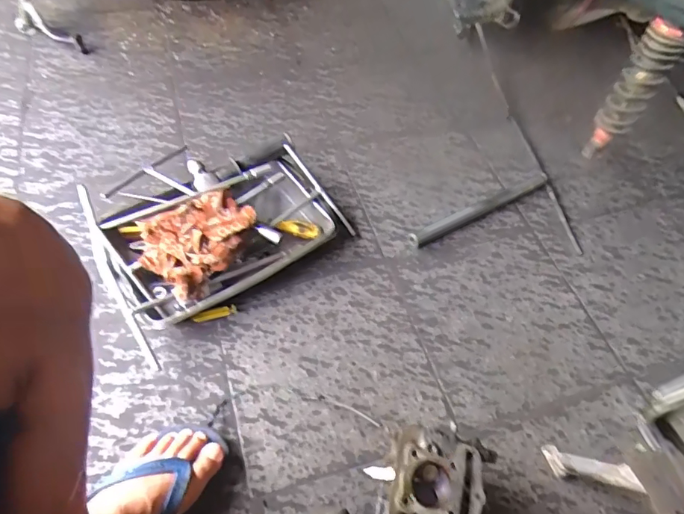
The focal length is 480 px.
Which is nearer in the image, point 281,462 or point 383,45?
point 281,462

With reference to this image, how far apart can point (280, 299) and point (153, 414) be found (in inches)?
9.53

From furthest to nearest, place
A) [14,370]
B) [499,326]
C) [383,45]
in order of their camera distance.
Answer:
[383,45], [499,326], [14,370]

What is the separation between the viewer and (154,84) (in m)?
1.03

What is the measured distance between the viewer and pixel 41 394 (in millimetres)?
322

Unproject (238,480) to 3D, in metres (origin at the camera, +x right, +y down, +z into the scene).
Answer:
(-0.133, 0.287, 0.613)

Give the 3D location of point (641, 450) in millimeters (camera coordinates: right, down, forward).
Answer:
(271, 175, 432)

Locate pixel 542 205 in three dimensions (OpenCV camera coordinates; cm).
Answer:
(38.4, -9.9, 91.4)

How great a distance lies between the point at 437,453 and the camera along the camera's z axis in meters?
0.56

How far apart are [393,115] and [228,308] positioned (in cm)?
58.1

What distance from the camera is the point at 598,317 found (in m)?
0.79

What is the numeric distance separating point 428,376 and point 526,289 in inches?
9.61

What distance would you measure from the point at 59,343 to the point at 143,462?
0.31m

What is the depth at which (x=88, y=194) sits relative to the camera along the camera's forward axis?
2.738ft

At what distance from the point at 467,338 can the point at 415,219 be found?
242mm

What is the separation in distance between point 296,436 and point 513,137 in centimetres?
74.7

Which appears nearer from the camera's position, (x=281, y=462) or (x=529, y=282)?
(x=281, y=462)

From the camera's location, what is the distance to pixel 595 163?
38.99 inches

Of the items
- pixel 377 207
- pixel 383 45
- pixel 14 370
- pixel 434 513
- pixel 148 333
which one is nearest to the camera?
pixel 14 370

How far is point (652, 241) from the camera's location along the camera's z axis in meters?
0.89

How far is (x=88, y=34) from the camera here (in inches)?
44.28

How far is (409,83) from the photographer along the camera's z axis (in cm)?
114.9
